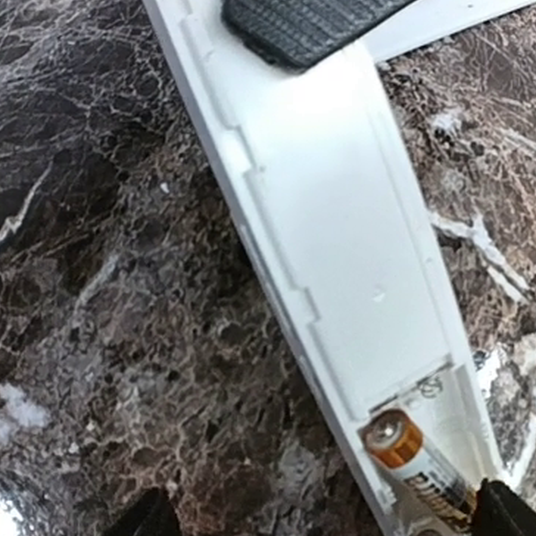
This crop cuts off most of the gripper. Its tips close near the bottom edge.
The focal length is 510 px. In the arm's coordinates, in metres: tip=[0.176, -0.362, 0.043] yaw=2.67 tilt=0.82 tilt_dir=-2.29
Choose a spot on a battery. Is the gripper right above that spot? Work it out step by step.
Battery: at (395, 441)
Going straight down, the gripper lands at: (297, 495)
Offset right in the picture ≈ 0.008 m
Offset up in the picture ≈ 0.014 m
Picture right, in the arm's axes = (cos(yaw), sin(yaw)) = (cos(2.67), sin(2.67)) = (-0.891, 0.454)
Picture up, in the arm's axes = (-sin(yaw), cos(yaw)) = (-0.454, -0.891)
Move = offset right · picture right + offset up · picture up = 0.008 · (-0.891, 0.454) + 0.014 · (-0.454, -0.891) = (-0.013, -0.009) m
Goal = tip + move = (0.176, -0.362) + (-0.013, -0.009) = (0.163, -0.371) m
Length of the move = √((-0.013)² + (-0.009)²) = 0.016 m
Lined up (within 0.02 m)? 0.016 < 0.02, so yes
